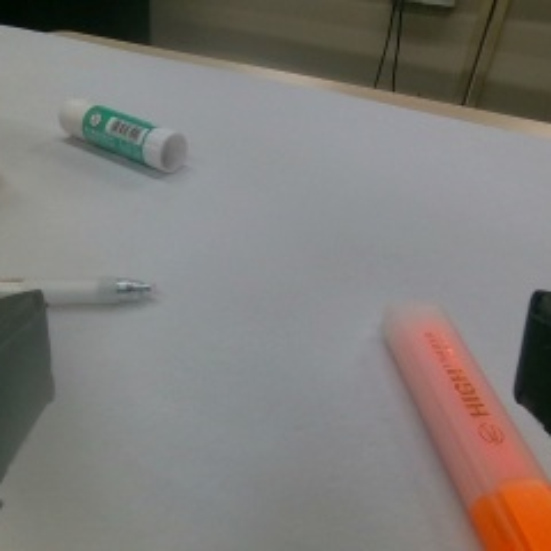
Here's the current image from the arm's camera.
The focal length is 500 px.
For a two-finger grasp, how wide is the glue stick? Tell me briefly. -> About 2.4 cm.
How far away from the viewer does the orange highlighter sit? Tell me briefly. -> Maybe 12.6 cm.
